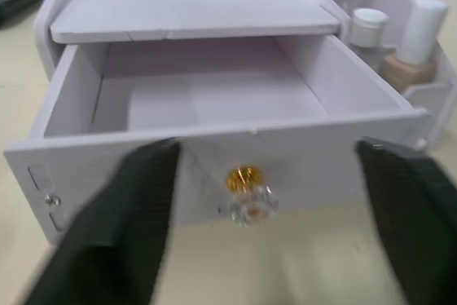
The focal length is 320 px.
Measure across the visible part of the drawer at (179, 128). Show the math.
Actual span ≈ 14.6 cm
Endpoints: (7, 148), (406, 102)
Apparent span = √((406 - 7)² + (148 - 102)²) = 402 px
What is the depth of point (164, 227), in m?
0.081
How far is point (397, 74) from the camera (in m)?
0.262
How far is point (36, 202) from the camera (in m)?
0.111
